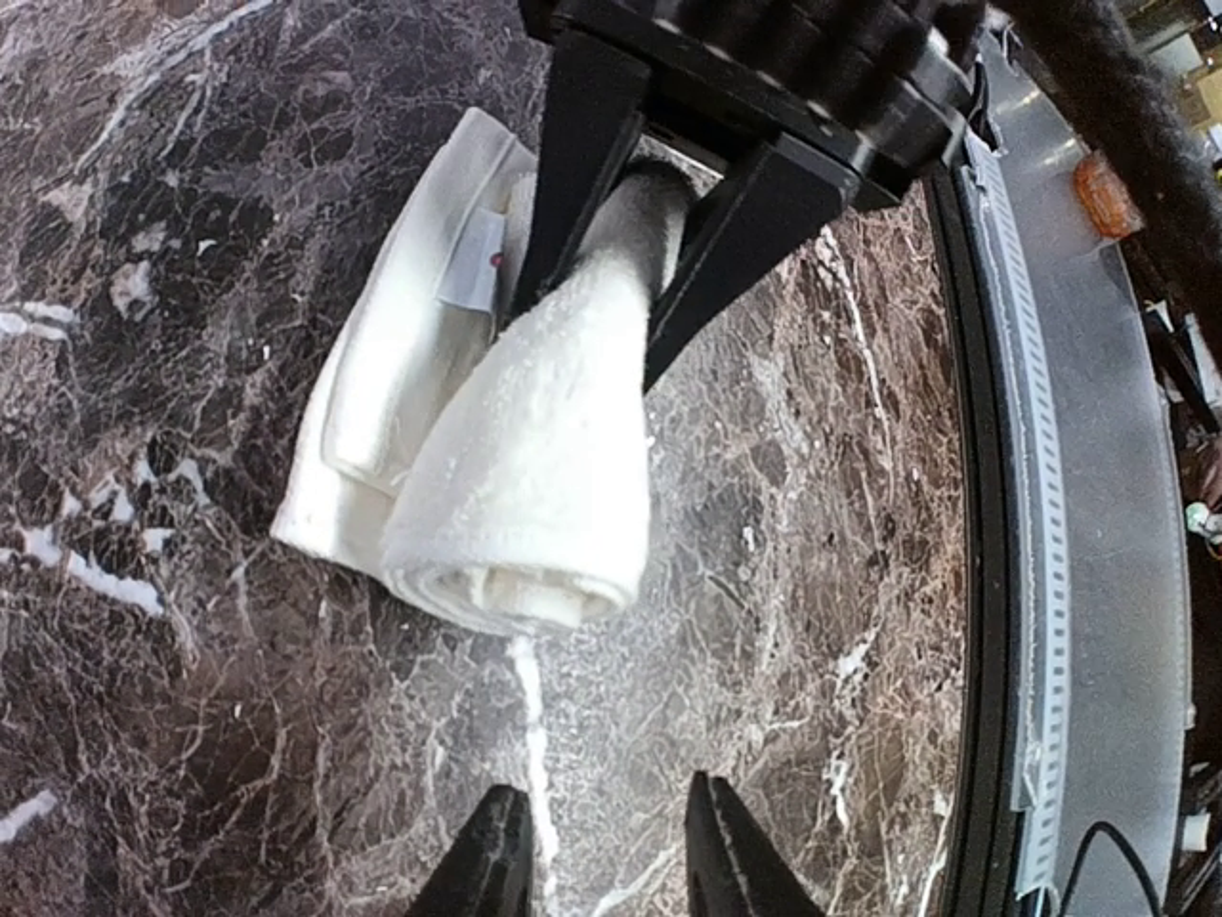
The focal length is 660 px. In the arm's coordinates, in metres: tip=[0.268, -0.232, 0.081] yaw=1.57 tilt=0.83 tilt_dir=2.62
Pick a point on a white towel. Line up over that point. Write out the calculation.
White towel: pixel (520, 524)
Where the gripper would land: (478, 749)
Offset right in the picture ≈ -0.009 m (as if seen from straight overhead; perspective puts the point's pixel right of the landing spot)
Offset up in the picture ≈ 0.047 m
Picture right, in the arm's axes = (cos(yaw), sin(yaw)) = (cos(1.57), sin(1.57)) = (0.001, 1.000)
Picture up, in the arm's axes = (-sin(yaw), cos(yaw)) = (-1.000, 0.001)
Move = offset right × picture right + offset up × picture up = -0.009 × (0.001, 1.000) + 0.047 × (-1.000, 0.001) = (-0.047, -0.009) m
Goal = tip + move = (0.268, -0.232) + (-0.047, -0.009) = (0.221, -0.241) m
Distance to move = √((-0.047)² + (-0.009)²) = 0.048 m
Lined up already (within 0.02 m)? 0.048 ≥ 0.02, so no
